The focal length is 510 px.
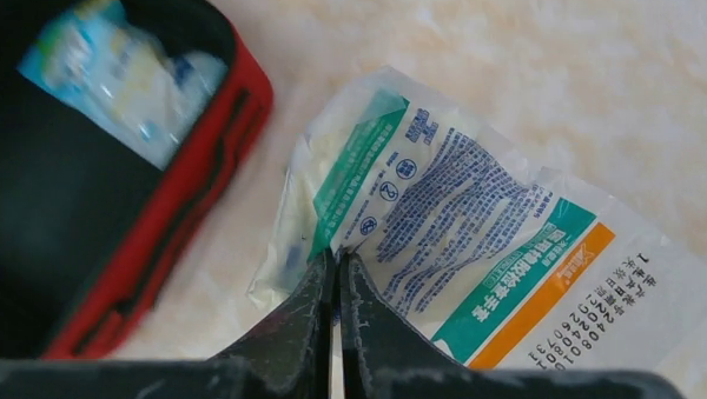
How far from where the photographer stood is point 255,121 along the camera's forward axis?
0.348 m

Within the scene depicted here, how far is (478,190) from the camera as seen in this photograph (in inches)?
5.45

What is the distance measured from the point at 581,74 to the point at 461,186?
266mm

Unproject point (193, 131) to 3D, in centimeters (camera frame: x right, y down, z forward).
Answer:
(-9.1, -3.9, 29.0)

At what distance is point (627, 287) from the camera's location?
138mm

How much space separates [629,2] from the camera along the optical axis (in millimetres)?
358

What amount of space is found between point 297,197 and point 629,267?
0.092 m

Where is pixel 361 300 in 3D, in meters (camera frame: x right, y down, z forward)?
(0.002, 0.021, 0.104)

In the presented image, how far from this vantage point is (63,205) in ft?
1.242

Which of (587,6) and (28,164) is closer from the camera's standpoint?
(587,6)

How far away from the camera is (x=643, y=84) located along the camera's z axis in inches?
13.70

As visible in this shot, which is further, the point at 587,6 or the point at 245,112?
the point at 587,6

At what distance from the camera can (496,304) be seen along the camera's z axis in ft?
0.484

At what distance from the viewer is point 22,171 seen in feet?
1.270

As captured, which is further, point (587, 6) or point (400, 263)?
point (587, 6)

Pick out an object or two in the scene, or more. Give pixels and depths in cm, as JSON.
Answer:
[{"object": "kit", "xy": [195, 201], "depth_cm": 32.0}]

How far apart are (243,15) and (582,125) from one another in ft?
0.865

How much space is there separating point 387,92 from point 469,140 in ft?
0.086
